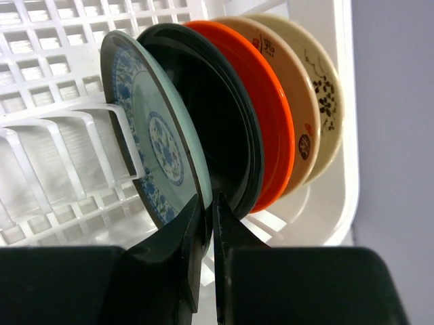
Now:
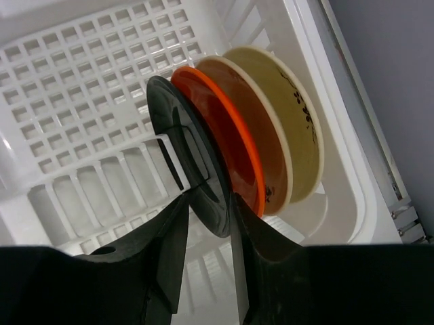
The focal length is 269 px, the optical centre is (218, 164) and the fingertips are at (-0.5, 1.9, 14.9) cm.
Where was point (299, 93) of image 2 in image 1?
[329, 80]
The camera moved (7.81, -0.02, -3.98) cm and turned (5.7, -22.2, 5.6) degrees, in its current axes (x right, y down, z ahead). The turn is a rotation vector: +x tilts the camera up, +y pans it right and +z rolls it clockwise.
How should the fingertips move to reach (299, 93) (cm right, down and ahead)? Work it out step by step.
Same point in image 1: (329, 80)
Lens distortion: small
Corrected for the turn = (329, 80) rotated by (-5.7, 22.2, -5.6) degrees = (465, 71)
Parallax in x = 465 - 299 = 166 px
Pixels from centre = 465 - 218 = 247 px
Depth = (focal length · move right - pixels from centre · move ahead) / parallax = (269 · 7.81 - 247 · (-3.98)) / 166 = (2100.89 - (-983.06)) / 166 = 3083.95 / 166 = 18.6 cm
Right of the camera = (x - centre x) · depth / focal length = (299 - 218) · 18.6 / 269 = 5.6 cm
Down from the camera = (y - centre y) · depth / focal length = (93 - 164) · 18.6 / 269 = -4.9 cm
From the fingertips = (right, down, depth) - fingertips = (5.6, -4.9, 18.6) - (-0.5, 1.9, 14.9) = (6.1, -6.8, 3.7) cm
If I closed now, would that point be between the fingertips? no
